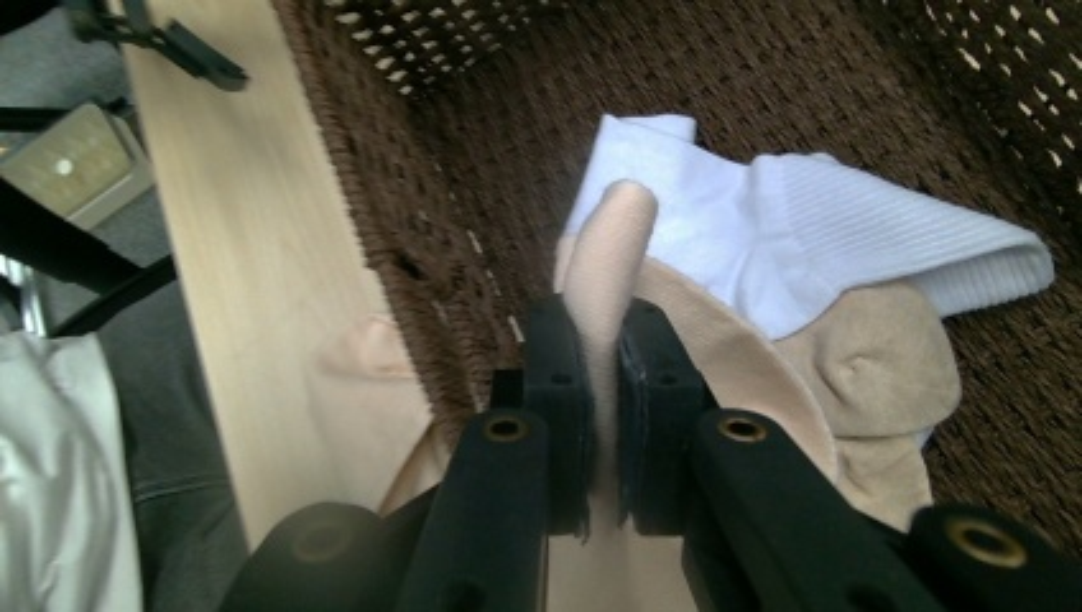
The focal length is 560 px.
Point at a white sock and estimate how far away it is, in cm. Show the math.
Location: (820, 243)
Endpoints: (779, 338), (838, 164)
Size in the image = √((838 − 779)² + (338 − 164)²) = 184 px
Real size ≈ 8.0 cm
Distance = focal length × real size ÷ size in the image = 560 × 8.0 ÷ 184 = 24.3 cm
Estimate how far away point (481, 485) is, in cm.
6.1
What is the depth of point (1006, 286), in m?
0.222
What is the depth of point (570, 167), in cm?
29.2
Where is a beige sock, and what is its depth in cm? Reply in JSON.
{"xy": [608, 263], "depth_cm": 9.3}
